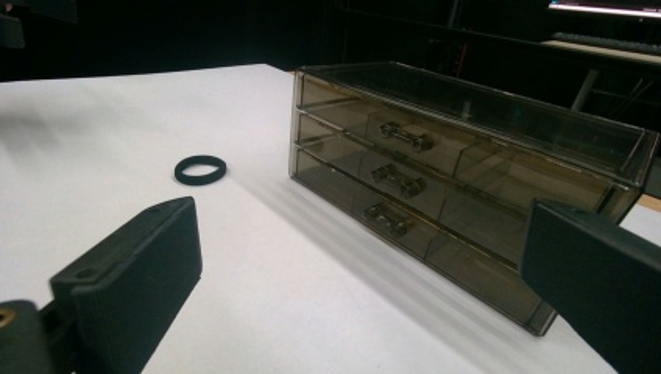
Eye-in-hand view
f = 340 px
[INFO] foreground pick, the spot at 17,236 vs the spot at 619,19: spot at 17,236
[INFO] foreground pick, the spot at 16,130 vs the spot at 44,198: spot at 44,198
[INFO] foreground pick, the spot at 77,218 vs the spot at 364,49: spot at 77,218
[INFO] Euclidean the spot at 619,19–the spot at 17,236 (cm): 184.9
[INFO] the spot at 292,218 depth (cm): 27.2
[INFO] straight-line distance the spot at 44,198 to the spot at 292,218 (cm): 19.2
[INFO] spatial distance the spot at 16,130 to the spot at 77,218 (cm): 20.1
